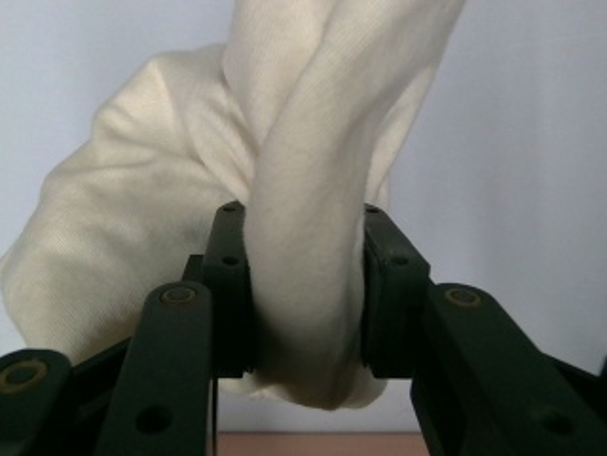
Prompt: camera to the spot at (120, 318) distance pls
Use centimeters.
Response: Somewhere near 9.6 centimeters.

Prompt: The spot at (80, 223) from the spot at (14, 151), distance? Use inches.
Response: About 8.2 inches, straight-line.

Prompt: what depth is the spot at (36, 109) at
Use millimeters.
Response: Maybe 251 millimeters.

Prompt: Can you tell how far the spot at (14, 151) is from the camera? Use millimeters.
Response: 256 millimeters.

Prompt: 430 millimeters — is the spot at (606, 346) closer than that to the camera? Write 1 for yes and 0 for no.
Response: 1

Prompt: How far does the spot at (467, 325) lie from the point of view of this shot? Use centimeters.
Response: That's 6.8 centimeters.

